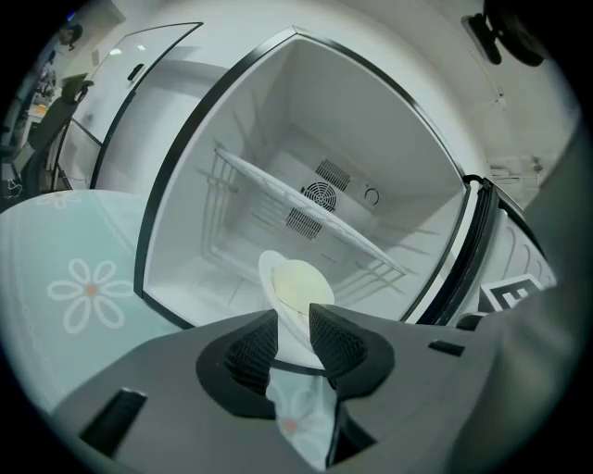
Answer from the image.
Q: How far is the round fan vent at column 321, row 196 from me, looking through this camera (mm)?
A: Close to 319 millimeters.
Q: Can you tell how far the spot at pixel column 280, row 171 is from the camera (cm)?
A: Roughly 29.8 centimeters.
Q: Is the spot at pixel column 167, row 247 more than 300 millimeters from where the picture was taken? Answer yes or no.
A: no
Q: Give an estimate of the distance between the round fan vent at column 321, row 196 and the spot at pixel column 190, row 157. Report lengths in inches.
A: 10.5 inches
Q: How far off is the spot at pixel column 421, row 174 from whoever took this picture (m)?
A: That's 0.197 meters.
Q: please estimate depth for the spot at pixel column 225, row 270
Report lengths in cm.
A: About 28.4 centimeters from the camera.
